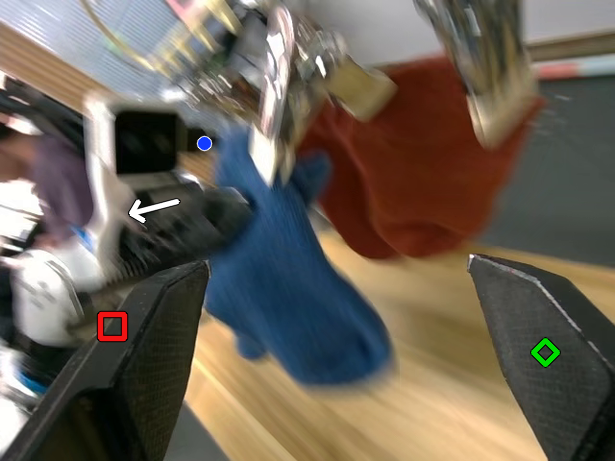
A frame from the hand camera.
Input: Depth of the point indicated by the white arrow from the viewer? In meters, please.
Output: around 0.199 m
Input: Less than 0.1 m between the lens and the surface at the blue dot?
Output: no
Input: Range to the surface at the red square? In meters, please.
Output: around 0.069 m
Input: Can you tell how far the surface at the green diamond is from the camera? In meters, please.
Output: around 0.072 m
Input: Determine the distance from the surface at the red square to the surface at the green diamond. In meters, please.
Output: around 0.083 m
